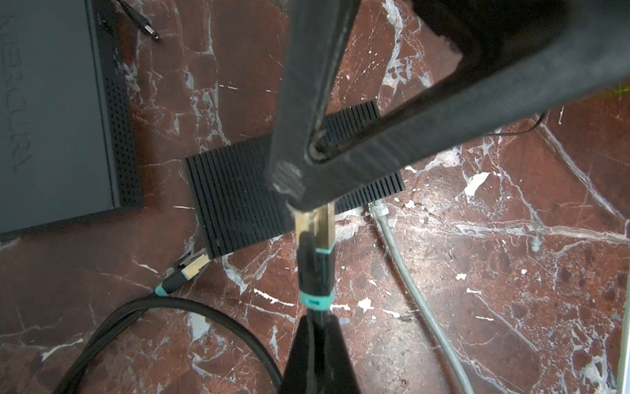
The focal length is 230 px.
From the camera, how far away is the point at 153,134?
0.605 ft

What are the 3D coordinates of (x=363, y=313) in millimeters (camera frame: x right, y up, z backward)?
(38, -84, -181)

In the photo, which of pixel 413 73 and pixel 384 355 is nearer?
pixel 384 355

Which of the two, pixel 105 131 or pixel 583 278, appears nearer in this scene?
pixel 105 131

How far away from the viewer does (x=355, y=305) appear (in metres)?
0.181

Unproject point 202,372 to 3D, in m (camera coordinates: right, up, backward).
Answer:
(-0.080, -0.117, -0.170)

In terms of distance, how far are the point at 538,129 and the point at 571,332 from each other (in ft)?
0.534

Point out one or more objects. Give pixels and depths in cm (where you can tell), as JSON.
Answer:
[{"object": "plug", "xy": [315, 263], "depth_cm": 7.5}, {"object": "black cable", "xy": [176, 303]}]

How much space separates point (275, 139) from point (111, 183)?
0.505 ft

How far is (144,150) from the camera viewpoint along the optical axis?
0.600 feet

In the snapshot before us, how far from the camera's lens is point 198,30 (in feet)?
0.638

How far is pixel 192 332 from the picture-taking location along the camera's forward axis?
173mm

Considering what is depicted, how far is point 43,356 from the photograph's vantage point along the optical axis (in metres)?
0.166

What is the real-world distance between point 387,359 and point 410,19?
0.880 ft

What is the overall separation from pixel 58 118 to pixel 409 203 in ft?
0.828

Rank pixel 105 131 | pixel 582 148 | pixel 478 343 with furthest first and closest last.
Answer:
pixel 582 148 → pixel 478 343 → pixel 105 131

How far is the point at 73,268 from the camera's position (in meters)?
0.172

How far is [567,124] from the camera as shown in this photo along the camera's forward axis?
207 mm
